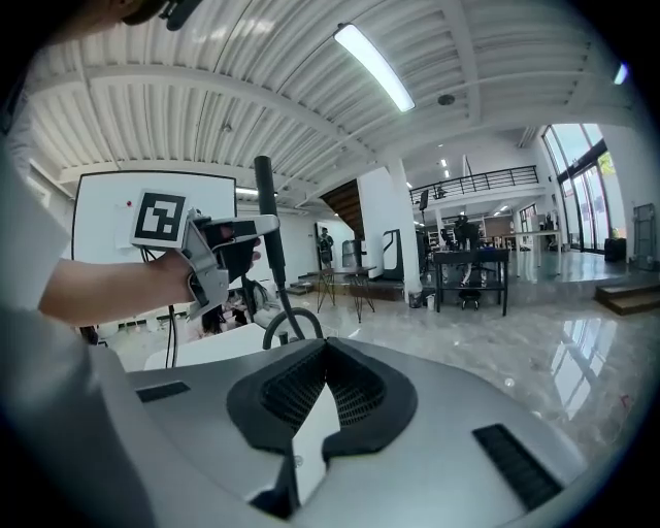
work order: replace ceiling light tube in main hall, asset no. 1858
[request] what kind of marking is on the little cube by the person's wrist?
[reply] a black and white square fiducial marker
[request] Can you see whether the spot at (269,331) or pixel (390,194) is farther from the camera?
[reply] pixel (390,194)
[request] Can you tell if pixel (215,137) is more than 0.8 m away from the camera?
[reply] Yes
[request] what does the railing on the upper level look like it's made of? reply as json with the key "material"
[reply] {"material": "metal"}
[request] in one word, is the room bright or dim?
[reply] bright
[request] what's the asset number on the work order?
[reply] asset no. 1858
